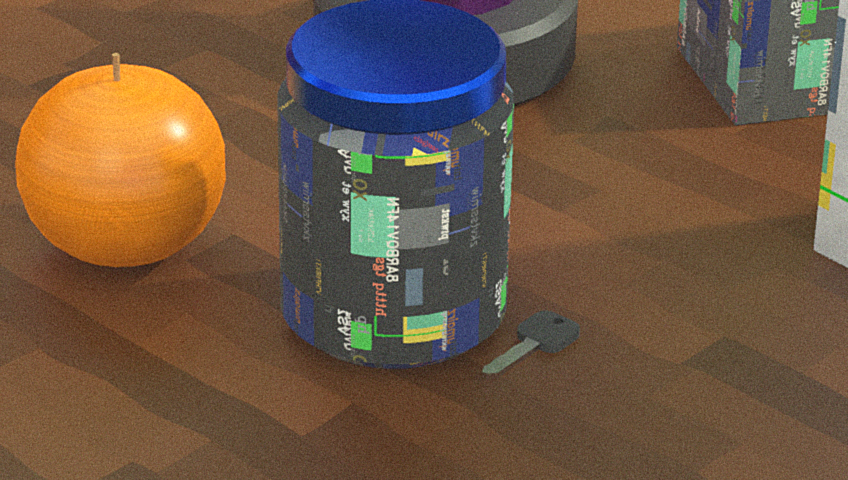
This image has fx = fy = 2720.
(1) Determine whether the jar at (394, 182) is positioned at a distance of less than 200 cm from the camera.
Solution: yes
(2) Find the distance between the key at (534, 339) and the camera. In cm, please. Tell me briefly.
Solution: 95.4 cm.
(3) When you look at this photo, can you tell me which of the two, the spot at pixel (138, 142) or the spot at pixel (206, 90), is positioned farther away from the camera that took it? Tell me briefly.
Solution: Farther: the spot at pixel (206, 90)
(4) How far from the camera would you say the spot at pixel (354, 37) is (cm)? Tell me briefly.
Solution: About 92.0 cm from the camera.
(5) At what distance from the camera does the spot at pixel (23, 364) appear (cm)? Tell me briefly.
Solution: Around 94.2 cm.
(6) the camera and the spot at pixel (758, 427) more than 41 cm apart?
Solution: yes
(7) Along the viewing direction, how far away is the spot at pixel (173, 214) (cm)? Tell me briefly.
Solution: About 96.6 cm.
(8) How far is the spot at pixel (748, 369) from me, looking through this camera (cm)? Tell me briefly.
Solution: Its depth is about 94.6 cm.
